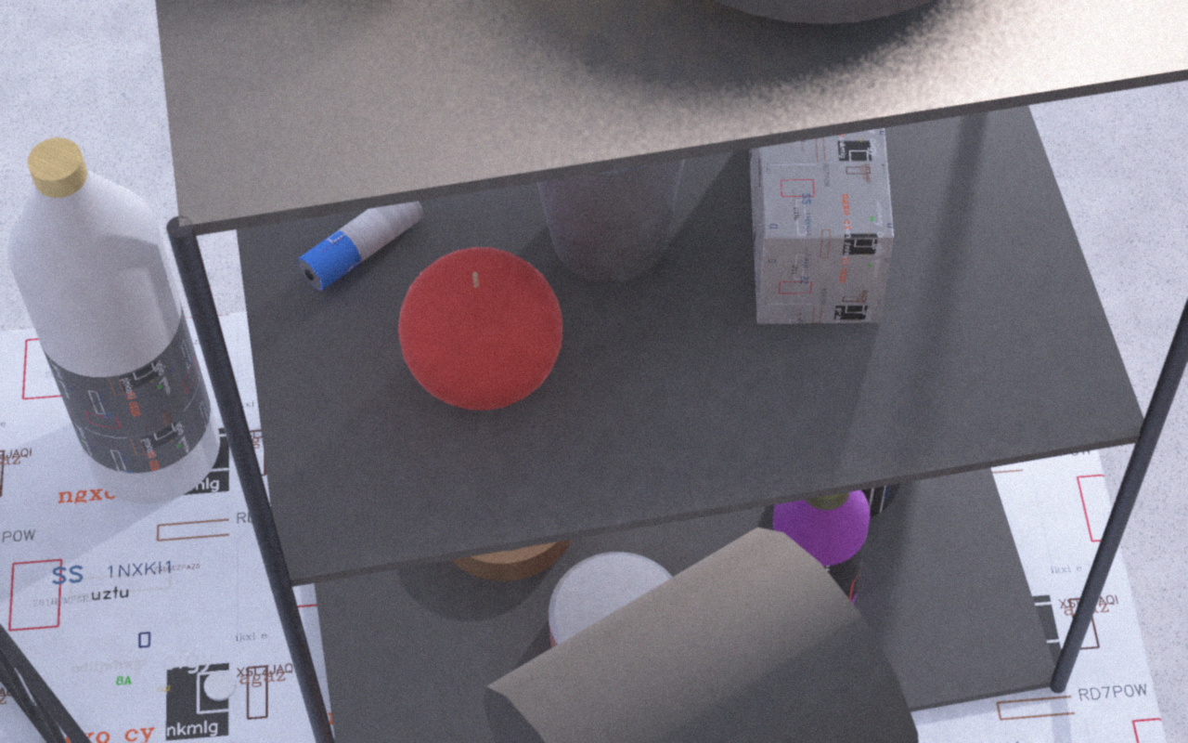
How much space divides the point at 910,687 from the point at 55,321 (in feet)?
1.85

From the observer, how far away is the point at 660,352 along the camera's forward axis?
120.5 cm

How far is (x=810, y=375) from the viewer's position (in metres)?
1.20

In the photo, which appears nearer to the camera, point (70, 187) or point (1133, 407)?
point (1133, 407)

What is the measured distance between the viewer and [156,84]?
263.7 centimetres

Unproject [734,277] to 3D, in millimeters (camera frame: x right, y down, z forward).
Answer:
(75, -50, 1230)

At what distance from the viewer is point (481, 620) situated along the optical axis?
1452 mm

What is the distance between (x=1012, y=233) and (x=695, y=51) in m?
0.37

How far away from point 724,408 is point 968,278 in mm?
155

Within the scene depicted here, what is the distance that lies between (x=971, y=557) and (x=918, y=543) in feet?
0.11

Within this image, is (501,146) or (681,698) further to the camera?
(501,146)

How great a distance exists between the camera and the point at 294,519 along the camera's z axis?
45.46 inches

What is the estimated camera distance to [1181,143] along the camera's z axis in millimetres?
2569

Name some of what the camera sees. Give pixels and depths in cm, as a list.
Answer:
- battery (357, 241): 122.3 cm
- coin (220, 685): 143.7 cm

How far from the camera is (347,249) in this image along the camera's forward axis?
1.22 metres

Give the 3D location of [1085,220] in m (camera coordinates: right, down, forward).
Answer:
(0.538, -0.165, 2.514)

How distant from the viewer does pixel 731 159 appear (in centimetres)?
127.3

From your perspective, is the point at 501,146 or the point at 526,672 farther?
the point at 501,146
